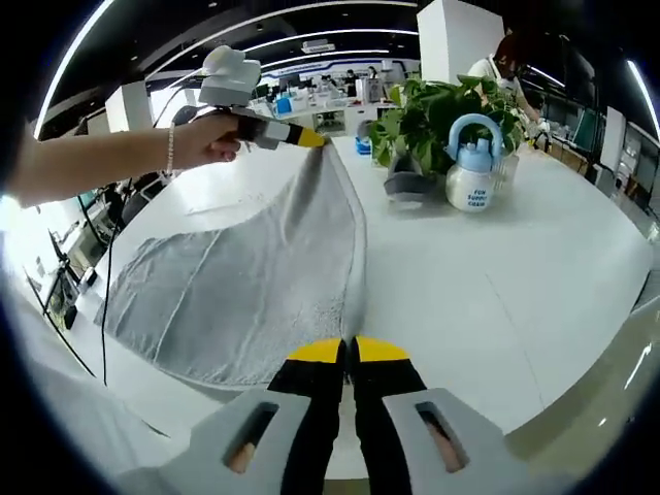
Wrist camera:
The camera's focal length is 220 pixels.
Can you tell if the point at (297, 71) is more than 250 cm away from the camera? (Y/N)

Y

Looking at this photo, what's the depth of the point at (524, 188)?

51.0 cm

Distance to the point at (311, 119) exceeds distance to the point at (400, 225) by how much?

385.6 cm

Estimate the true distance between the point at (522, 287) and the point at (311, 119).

496.5 cm

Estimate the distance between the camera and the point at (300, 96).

287.9 cm

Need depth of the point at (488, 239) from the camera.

35.3 cm

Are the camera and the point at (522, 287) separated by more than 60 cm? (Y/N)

N

